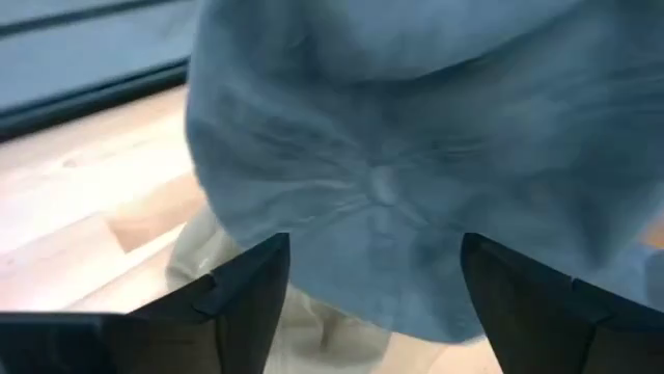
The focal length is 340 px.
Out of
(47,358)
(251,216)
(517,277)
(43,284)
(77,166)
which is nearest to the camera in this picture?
(47,358)

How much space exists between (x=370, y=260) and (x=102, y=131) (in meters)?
0.312

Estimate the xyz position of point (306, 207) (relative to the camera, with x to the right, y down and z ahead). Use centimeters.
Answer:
(-1.3, 0.7, 14.9)

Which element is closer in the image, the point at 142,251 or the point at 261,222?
the point at 261,222

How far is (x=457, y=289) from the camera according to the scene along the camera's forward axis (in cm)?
14.4

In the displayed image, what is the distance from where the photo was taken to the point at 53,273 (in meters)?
0.258

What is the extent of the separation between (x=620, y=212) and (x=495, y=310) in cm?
8.4

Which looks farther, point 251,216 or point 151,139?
point 151,139

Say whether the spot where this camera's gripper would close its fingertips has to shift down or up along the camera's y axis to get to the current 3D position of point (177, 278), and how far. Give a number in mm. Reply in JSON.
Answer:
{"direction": "down", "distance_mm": 55}

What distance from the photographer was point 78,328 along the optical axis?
0.037 meters

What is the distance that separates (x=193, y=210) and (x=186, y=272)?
6.1cm

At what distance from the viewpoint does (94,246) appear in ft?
0.904

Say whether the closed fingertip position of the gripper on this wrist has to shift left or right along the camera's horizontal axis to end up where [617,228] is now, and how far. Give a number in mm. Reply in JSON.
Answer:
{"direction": "right", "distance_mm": 100}

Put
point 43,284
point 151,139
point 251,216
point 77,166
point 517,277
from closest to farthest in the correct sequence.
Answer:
point 517,277 → point 251,216 → point 43,284 → point 77,166 → point 151,139

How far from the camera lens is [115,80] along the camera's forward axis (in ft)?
1.110

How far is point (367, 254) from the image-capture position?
0.150 metres

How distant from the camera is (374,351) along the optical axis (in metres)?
0.284

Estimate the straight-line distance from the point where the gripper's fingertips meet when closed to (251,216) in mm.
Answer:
61

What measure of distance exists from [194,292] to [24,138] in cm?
34.9

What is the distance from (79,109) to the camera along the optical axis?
322 millimetres

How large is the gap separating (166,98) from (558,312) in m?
0.394

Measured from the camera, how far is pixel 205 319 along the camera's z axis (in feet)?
0.203

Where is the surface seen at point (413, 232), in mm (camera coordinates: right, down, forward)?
(35, 18, 149)

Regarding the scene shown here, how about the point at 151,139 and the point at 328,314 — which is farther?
the point at 151,139

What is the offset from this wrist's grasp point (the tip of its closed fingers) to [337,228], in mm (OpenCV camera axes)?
(-9, -2, 40)

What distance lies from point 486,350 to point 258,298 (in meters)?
0.326

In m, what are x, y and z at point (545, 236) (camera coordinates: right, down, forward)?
(0.087, 0.019, 0.139)
